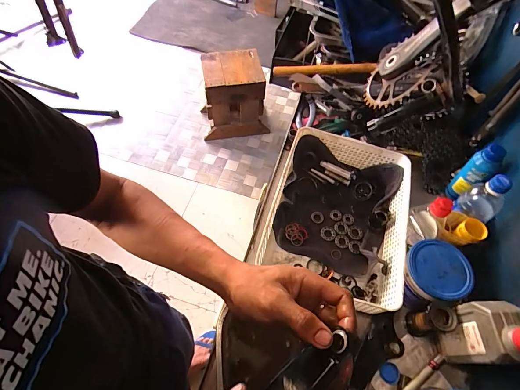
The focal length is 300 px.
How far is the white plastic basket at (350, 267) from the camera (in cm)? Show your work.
Endpoints: (404, 155), (357, 311)
Real span ≈ 32.2 cm
Apparent span = √((404 - 357)² + (311 - 155)²) = 163 px
Depth = focal length × real span / apparent span = 300 × 32.2 / 163 = 59.3 cm
